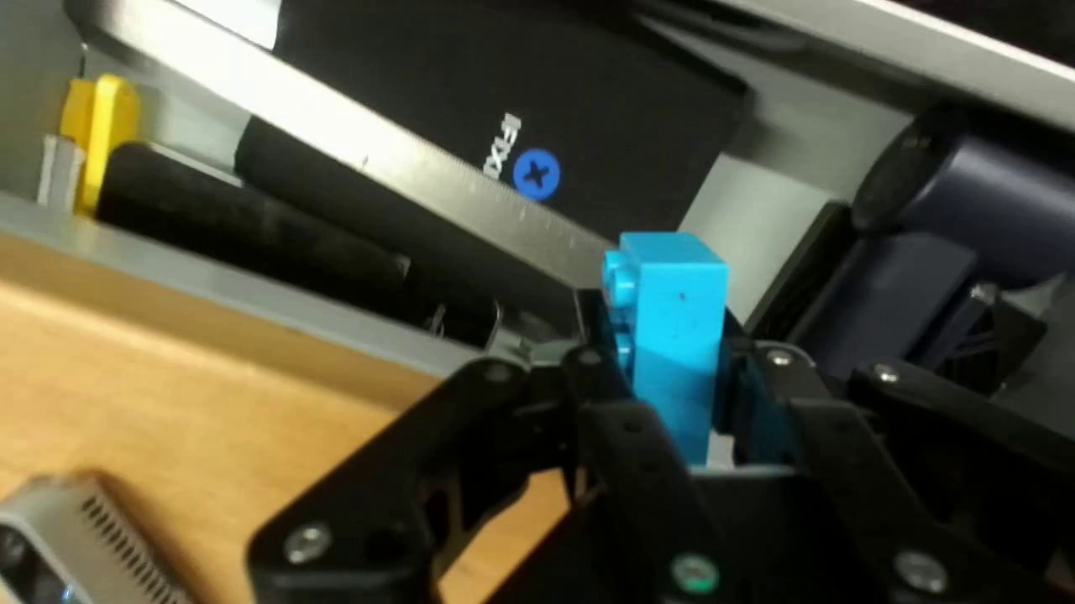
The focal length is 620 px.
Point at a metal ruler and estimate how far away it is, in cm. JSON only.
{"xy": [361, 146], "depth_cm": 28.4}
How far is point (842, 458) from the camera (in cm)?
9.0
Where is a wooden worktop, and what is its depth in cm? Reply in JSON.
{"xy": [193, 403], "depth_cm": 18.9}
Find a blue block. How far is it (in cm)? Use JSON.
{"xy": [681, 352], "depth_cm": 14.5}
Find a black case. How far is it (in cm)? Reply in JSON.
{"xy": [563, 93], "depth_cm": 27.6}
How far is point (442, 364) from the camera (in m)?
0.235
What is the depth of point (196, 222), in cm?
29.5
